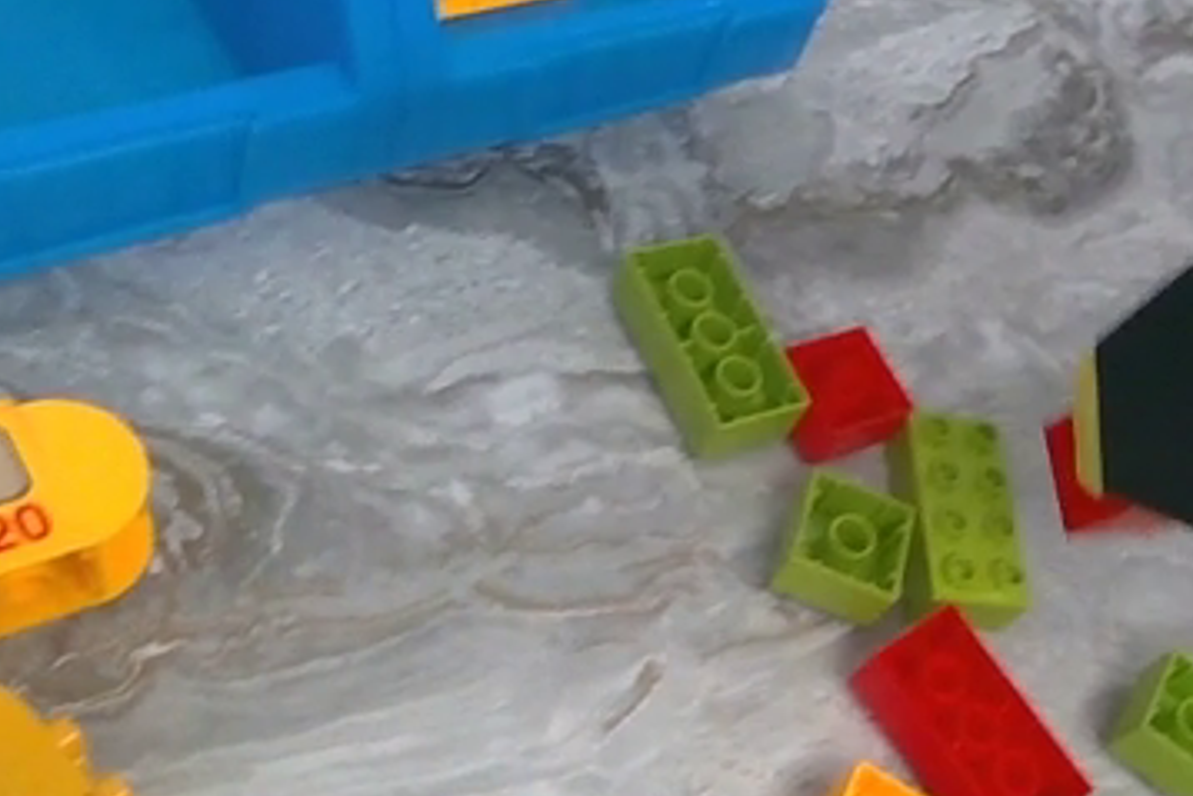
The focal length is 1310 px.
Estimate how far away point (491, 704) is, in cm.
32.6
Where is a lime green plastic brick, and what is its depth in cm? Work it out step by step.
Location: (724, 378)
Edge pixels: (657, 246), (760, 445)
Span in pixels = sqrt((760 - 657)^2 + (445 - 246)^2) = 224 px
Physical span: about 6.8 cm
Depth = focal length * physical span / span in pixels = 1310 * 6.8 / 224 = 39.8 cm
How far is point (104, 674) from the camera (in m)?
0.295
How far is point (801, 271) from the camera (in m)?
0.437
